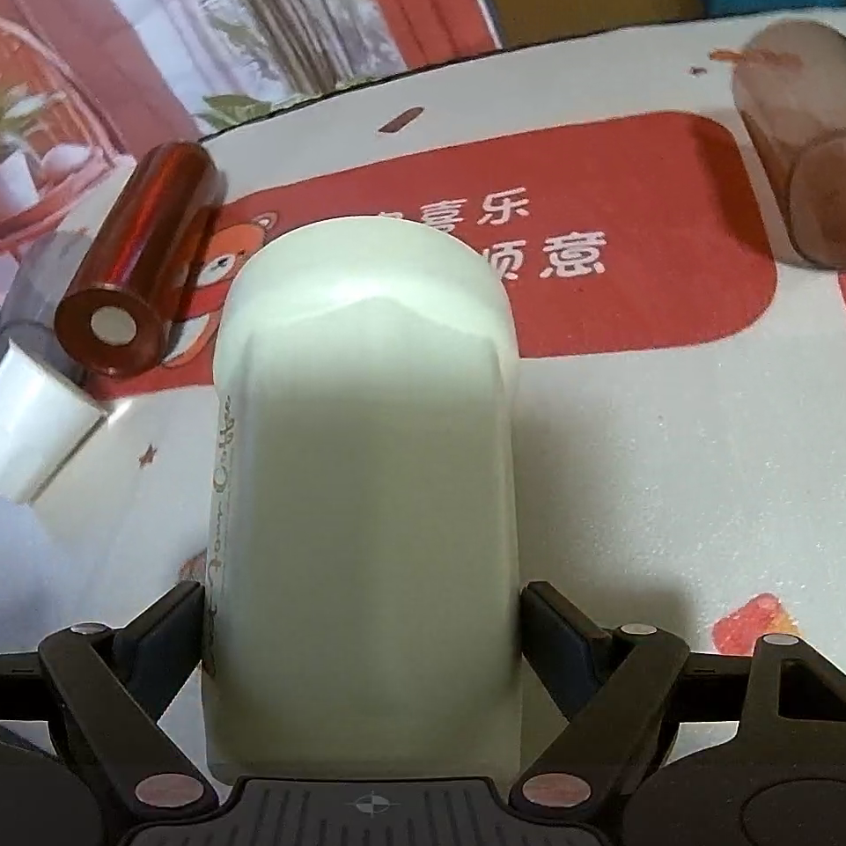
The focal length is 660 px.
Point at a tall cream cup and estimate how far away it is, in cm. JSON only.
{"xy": [364, 461], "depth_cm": 12.1}
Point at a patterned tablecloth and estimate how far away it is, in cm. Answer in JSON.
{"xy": [790, 498], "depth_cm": 15.9}
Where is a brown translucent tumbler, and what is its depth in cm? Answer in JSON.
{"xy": [835, 149], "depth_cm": 15.2}
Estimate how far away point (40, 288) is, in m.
0.34
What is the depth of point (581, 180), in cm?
28.7
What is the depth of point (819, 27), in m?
0.18
